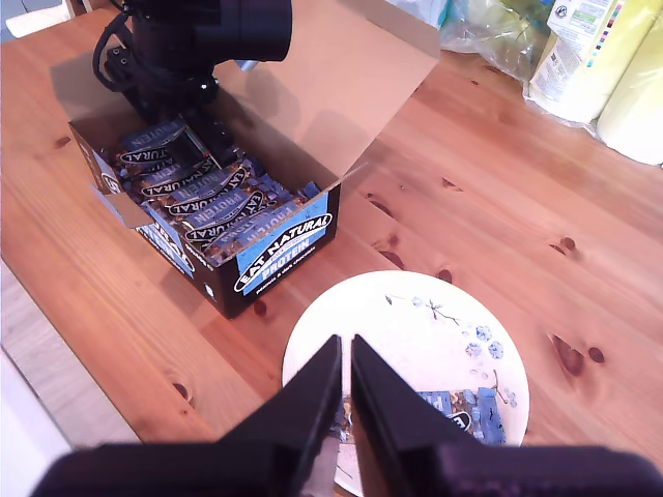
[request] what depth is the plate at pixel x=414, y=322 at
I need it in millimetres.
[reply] 428 millimetres
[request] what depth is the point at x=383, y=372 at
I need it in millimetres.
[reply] 105 millimetres
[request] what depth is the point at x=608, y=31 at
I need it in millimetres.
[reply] 517 millimetres
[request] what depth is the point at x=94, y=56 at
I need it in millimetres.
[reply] 392 millimetres
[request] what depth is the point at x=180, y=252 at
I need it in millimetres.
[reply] 403 millimetres
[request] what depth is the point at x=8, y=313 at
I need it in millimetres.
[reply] 422 millimetres
